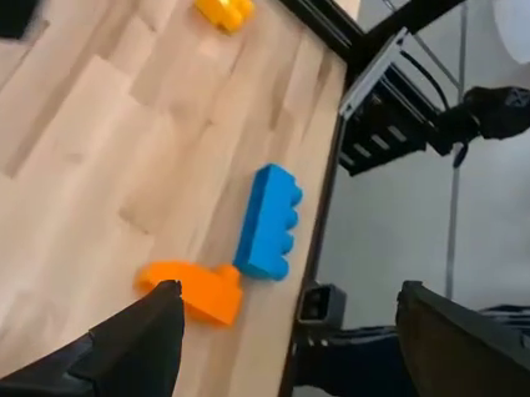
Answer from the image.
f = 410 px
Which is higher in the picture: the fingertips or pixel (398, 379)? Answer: The fingertips
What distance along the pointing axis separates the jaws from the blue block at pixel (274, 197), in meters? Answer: 0.347 meters
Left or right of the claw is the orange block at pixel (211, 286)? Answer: Left
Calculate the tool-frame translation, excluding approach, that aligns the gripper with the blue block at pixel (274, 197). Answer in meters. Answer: Right by 0.011 meters and down by 0.068 meters
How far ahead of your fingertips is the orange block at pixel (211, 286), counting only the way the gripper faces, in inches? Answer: 9.5 inches
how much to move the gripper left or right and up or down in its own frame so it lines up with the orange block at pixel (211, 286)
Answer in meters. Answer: Left by 0.052 meters and down by 0.125 meters
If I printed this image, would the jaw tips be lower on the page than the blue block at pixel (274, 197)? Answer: Yes
